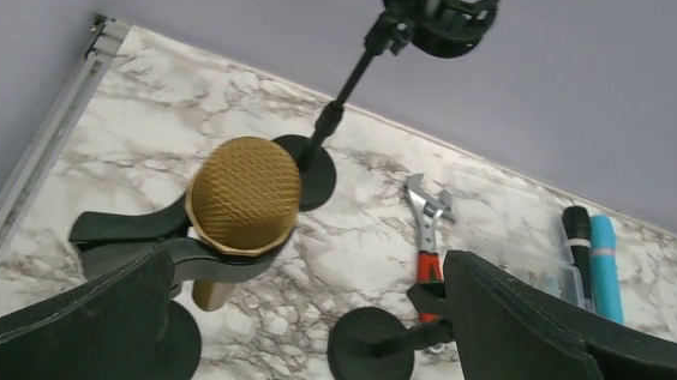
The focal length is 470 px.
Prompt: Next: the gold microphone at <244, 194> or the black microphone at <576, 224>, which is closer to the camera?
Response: The gold microphone.

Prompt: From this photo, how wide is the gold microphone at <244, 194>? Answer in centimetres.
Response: 4.5 cm.

